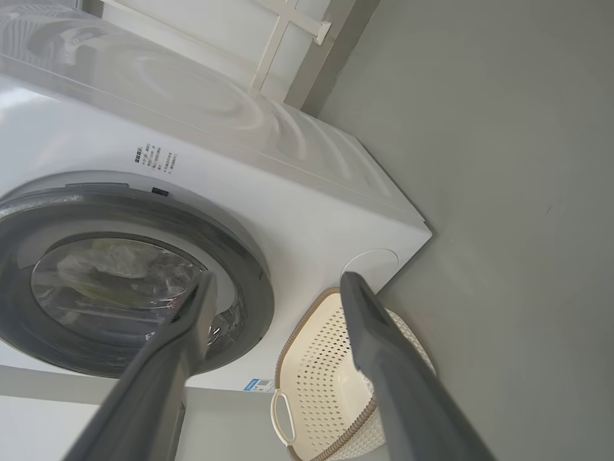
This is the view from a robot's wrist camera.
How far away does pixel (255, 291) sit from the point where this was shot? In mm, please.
450 mm

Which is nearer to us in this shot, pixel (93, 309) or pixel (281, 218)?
pixel (281, 218)

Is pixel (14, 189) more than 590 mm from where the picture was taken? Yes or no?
no

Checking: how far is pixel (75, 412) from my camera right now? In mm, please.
1306 mm

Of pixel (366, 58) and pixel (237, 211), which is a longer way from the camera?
pixel (366, 58)

